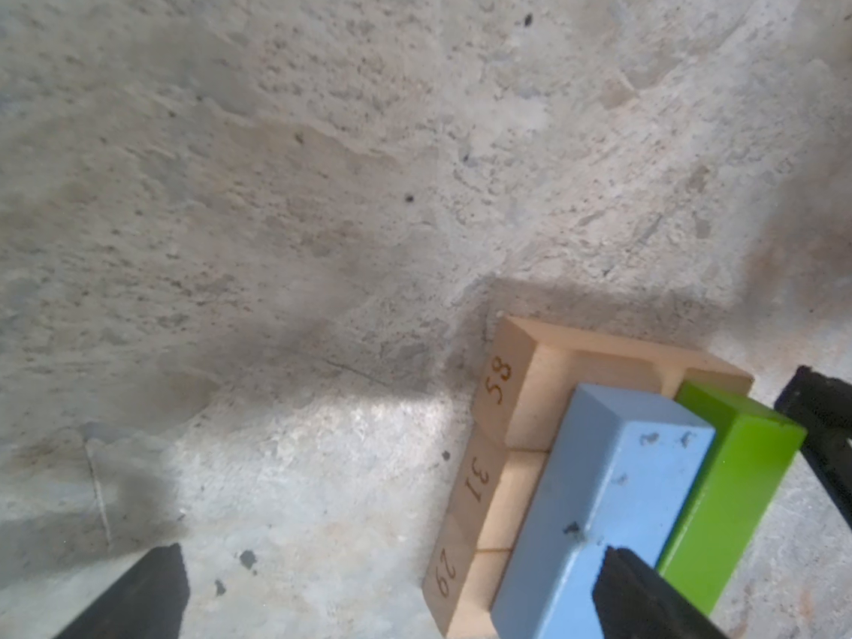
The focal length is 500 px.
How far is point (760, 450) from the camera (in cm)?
11.8
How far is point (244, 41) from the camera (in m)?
0.082
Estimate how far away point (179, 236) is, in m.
0.087
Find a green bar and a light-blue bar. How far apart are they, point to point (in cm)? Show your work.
Green bar: at (727, 480), depth ≈ 11.7 cm
Light-blue bar: at (603, 505), depth ≈ 10.4 cm
Gap across the image ≈ 3.5 cm
Depth gap = 11.7 − 10.4 = 1.3 cm
Distance = √(gap across the image² + depth gap²) = √(3.5² + 1.3²) = 3.7 cm
